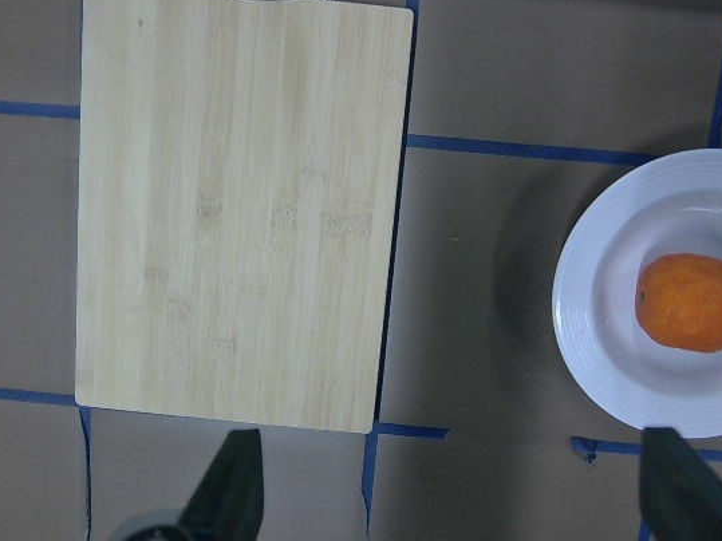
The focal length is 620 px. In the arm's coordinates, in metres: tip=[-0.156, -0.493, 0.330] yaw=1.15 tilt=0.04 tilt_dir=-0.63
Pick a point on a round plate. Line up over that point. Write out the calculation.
Round plate: pixel (707, 202)
Going straight down, the gripper lands at: (417, 231)
Gap right in the picture ~ 0.220 m
Gap up in the picture ~ 0.025 m
Picture right, in the arm's axes = (cos(yaw), sin(yaw)) = (cos(1.15), sin(1.15)) = (0.408, 0.913)
Picture up, in the arm's axes = (-sin(yaw), cos(yaw)) = (-0.913, 0.408)
Move = gap right * picture right + gap up * picture up = 0.220 * (0.408, 0.913) + 0.025 * (-0.913, 0.408) = (0.067, 0.211) m
Target = tip + move = (-0.156, -0.493) + (0.067, 0.211) = (-0.089, -0.282) m
Length of the move = sqrt(0.067**2 + 0.211**2) = 0.221 m
Lined up already (within 0.02 m)? 0.221 >= 0.02, so no
